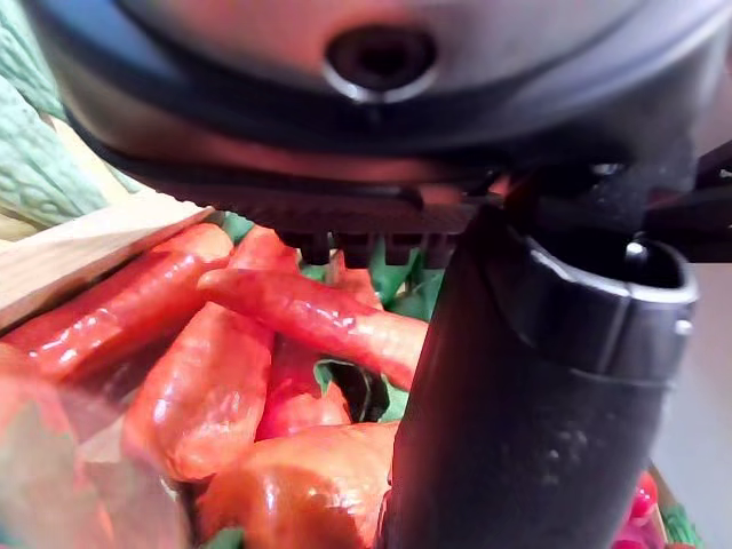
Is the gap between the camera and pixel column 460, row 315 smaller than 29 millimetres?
no
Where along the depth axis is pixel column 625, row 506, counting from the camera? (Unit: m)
0.060 metres
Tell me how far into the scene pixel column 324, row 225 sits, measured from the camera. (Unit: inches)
3.0 inches
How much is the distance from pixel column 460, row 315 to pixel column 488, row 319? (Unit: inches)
0.3 inches
